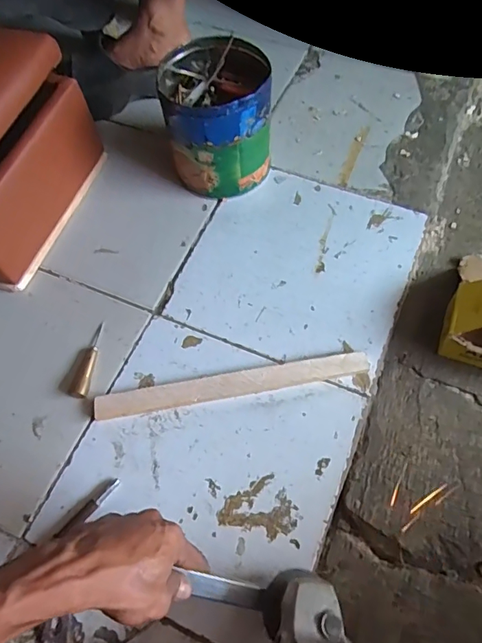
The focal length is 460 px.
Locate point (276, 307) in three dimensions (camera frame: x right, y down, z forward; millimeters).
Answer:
(47, -19, 611)

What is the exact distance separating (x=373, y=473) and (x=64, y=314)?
1.436 feet

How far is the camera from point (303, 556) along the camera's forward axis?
47.8 centimetres

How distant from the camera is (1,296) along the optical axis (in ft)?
2.098

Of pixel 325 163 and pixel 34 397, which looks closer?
pixel 34 397

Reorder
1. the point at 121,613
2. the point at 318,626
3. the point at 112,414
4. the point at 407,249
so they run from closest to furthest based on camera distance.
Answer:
the point at 121,613, the point at 318,626, the point at 112,414, the point at 407,249

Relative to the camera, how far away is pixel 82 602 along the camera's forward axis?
12.88 inches

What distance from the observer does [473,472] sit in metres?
0.515

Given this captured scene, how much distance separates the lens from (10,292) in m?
0.638

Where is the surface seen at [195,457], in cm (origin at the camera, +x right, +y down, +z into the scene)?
(-5.2, 15.4, 52.8)

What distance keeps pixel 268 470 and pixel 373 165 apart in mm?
484

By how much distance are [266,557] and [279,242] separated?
1.309 feet

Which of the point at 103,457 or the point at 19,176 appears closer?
the point at 103,457

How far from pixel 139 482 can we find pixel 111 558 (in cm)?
17.1

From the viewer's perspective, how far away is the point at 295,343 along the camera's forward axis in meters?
0.587

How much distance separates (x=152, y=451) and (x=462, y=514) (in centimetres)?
34.6

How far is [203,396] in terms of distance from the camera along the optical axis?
1.811 feet

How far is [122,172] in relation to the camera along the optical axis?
73.6 cm

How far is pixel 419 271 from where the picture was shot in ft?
2.110

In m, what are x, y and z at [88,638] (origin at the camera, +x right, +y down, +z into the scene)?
(-0.148, 0.309, 0.452)

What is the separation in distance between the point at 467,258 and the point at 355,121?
0.962 feet

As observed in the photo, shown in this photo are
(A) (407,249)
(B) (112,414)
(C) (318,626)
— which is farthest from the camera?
(A) (407,249)

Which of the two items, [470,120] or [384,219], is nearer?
[384,219]
